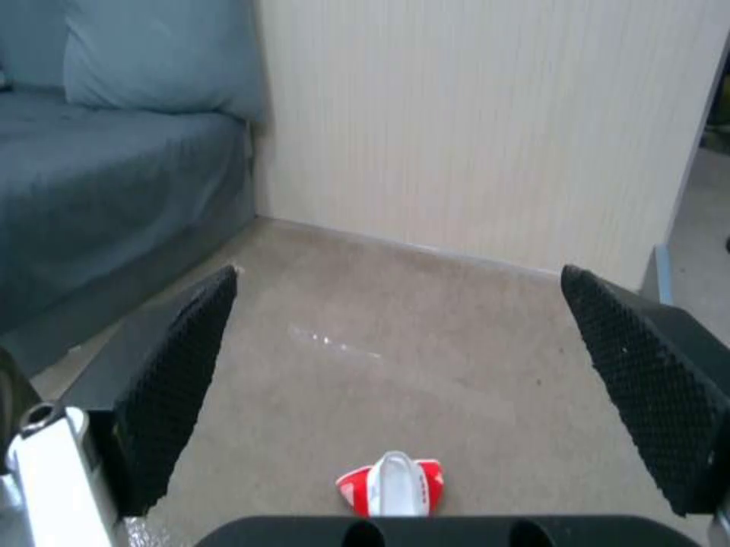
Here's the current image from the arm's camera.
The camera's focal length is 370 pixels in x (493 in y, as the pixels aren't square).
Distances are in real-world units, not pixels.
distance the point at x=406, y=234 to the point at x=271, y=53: 57.7 cm.
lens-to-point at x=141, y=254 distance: 86.3 cm.
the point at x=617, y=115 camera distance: 87.1 cm.
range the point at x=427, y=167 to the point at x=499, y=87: 24.3 cm.
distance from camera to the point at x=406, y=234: 117.2 cm.
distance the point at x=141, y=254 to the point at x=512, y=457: 84.7 cm.
